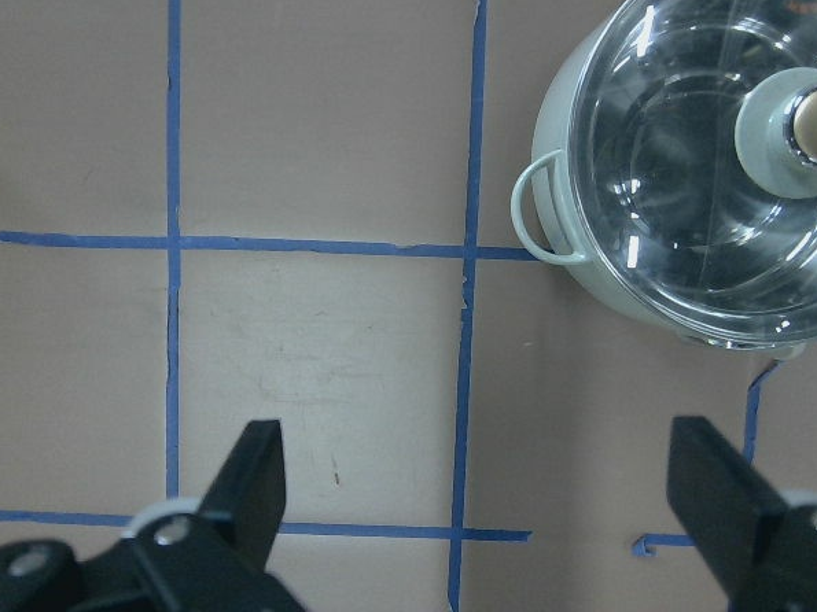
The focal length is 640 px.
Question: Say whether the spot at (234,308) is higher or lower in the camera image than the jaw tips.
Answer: Higher.

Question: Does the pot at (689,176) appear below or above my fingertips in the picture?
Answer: Above.

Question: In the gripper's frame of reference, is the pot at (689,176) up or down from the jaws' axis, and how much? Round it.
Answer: Up 2 inches.

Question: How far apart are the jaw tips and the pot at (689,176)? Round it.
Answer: 13 inches.

